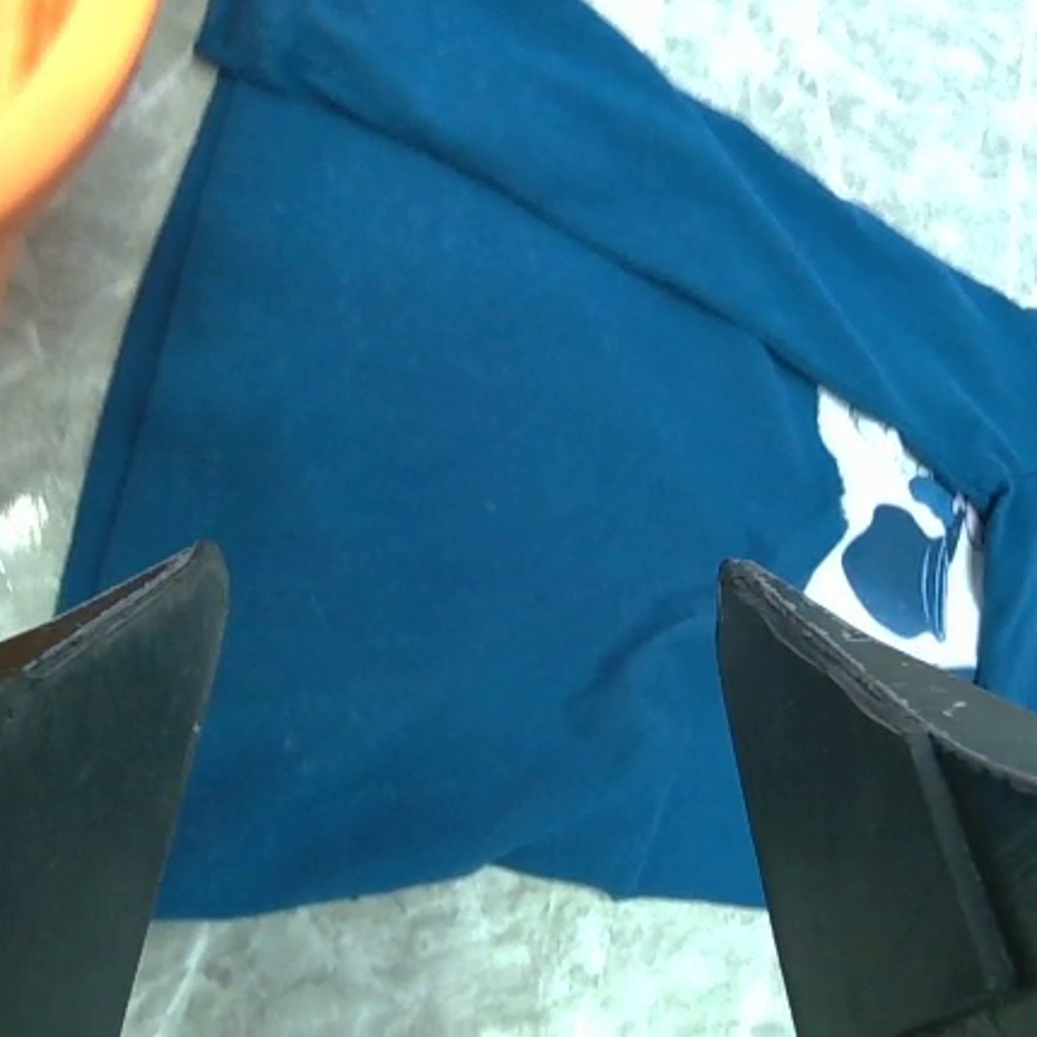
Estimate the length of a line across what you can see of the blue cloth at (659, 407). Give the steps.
Physical size ~ 30.9 cm
Endpoints: (652, 69), (671, 896)
Size in the image = sqrt((671 - 652)**2 + (896 - 69)**2) = 827 px
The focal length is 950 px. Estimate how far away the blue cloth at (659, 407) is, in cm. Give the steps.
Depth = focal length * physical size / size in the image = 950 * 30.9 / 827 = 35.5 cm
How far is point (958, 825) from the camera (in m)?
0.070
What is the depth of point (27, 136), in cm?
11.0
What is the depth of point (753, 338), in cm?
38.2
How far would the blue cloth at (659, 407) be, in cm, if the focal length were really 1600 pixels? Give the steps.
Depth = focal length * physical size / size in the image = 1600 * 30.9 / 827 = 59.8 cm
